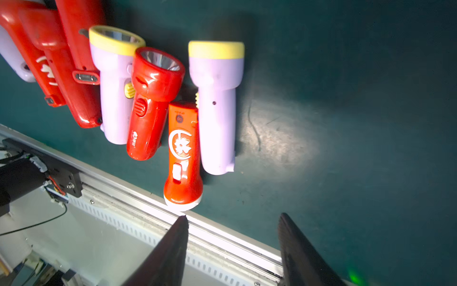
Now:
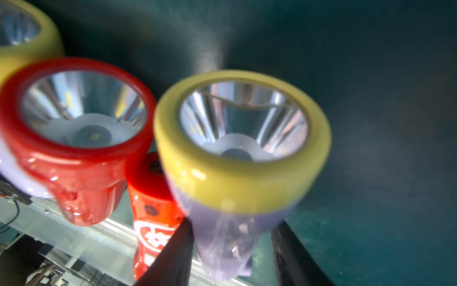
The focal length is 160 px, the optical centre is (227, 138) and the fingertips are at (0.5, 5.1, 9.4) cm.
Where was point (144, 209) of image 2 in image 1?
[175, 119]
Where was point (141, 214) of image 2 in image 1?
[173, 125]
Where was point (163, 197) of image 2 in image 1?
[186, 108]
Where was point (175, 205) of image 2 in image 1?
[191, 112]
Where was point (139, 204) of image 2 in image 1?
[173, 116]
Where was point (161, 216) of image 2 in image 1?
[184, 122]
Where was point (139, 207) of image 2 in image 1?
[173, 119]
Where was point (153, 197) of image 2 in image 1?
[181, 108]
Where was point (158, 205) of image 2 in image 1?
[183, 112]
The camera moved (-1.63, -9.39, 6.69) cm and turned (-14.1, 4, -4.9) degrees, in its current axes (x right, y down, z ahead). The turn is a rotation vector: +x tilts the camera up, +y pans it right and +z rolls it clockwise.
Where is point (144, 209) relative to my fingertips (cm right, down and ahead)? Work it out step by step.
Same point in image 1: (175, 119)
Lens distortion: small
Without the rotation = (175, 119) rotated by (14.1, -4, 4.9) degrees = (162, 70)
Disparity in y = 70 − 209 = -139 px
Pixels from centre = 70 − 138 = -68 px
Depth = (focal length × move down − pixels from centre × move ahead) ÷ disparity = (160 × (-9.39) − (-68) × 6.69) ÷ (-139) = (-1502.4 − (-454.92)) ÷ (-139) = -1047.48 ÷ (-139) = 7.5 cm
Right of the camera ≈ -3.9 cm
Down from the camera ≈ 3.1 cm
Offset = (right, down, depth) − fingertips = (-3.9, 3.1, 7.5) − (0.5, 5.1, 9.4) = (-4.4, -2.0, -1.9) cm
Between the fingers? no
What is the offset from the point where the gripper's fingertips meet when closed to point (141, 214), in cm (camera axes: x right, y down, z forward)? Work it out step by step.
Same point in image 1: (173, 125)
Lens distortion: small
Without the rotation = (173, 125) rotated by (14.1, -4, 4.9) degrees = (160, 77)
Disparity in y = 77 − 214 = -137 px
Pixels from centre = 77 − 138 = -61 px
Depth = (focal length × move down − pixels from centre × move ahead) ÷ disparity = (160 × (-9.39) − (-61) × 6.69) ÷ (-137) = (-1502.4 − (-408.09)) ÷ (-137) = -1094.31 ÷ (-137) = 8.0 cm
Right of the camera ≈ -4.3 cm
Down from the camera ≈ 3.5 cm
Offset = (right, down, depth) − fingertips = (-4.3, 3.5, 8.0) − (0.5, 5.1, 9.4) = (-4.8, -1.6, -1.4) cm
Between the fingers? no
